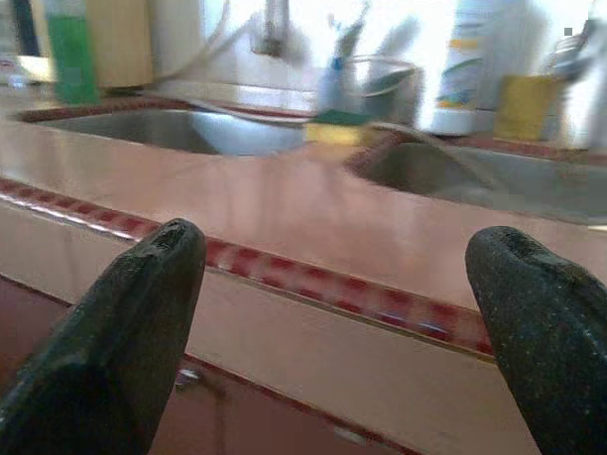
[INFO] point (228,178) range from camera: 31.1 cm
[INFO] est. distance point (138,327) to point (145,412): 1.5 cm
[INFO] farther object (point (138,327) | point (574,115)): point (574,115)
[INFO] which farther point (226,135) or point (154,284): point (226,135)
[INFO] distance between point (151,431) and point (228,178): 25.5 cm
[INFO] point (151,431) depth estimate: 6.9 cm
